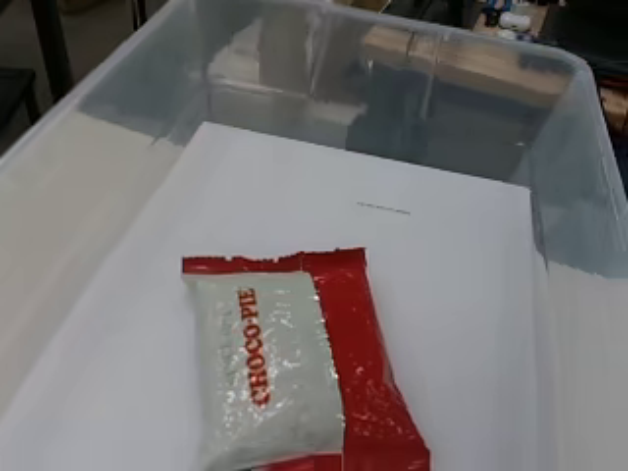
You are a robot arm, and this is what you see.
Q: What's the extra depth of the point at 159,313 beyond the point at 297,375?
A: 4.6 cm
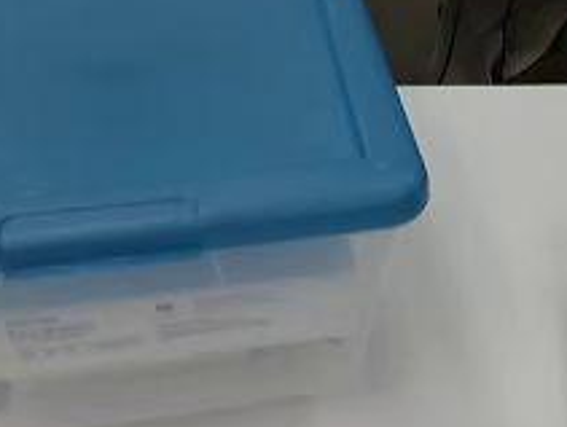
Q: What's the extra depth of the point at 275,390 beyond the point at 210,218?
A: 12.8 cm
